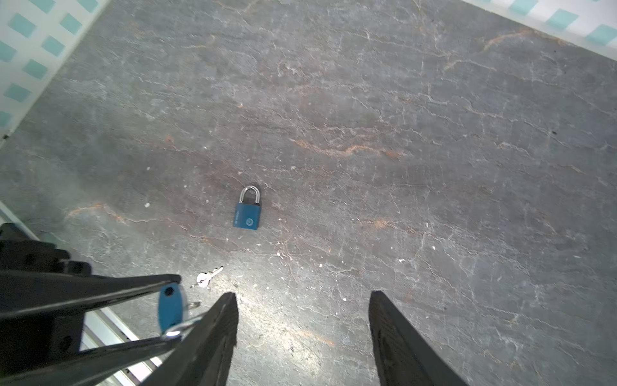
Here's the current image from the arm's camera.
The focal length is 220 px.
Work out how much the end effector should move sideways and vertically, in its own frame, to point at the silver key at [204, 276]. In the end effector's frame, pointing the fingers straight at the silver key at [204, 276] calls for a shift of 14.9 cm to the left and 17.9 cm down.
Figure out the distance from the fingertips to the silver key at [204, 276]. roughly 29.2 cm
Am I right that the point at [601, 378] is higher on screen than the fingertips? No.
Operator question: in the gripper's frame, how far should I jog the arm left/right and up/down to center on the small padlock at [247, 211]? Move the gripper 8.1 cm to the left and 9.3 cm down.
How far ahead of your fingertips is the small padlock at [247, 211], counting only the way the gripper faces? 21.6 cm ahead.
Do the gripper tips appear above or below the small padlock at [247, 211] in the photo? In the photo, the gripper tips are below the small padlock at [247, 211].
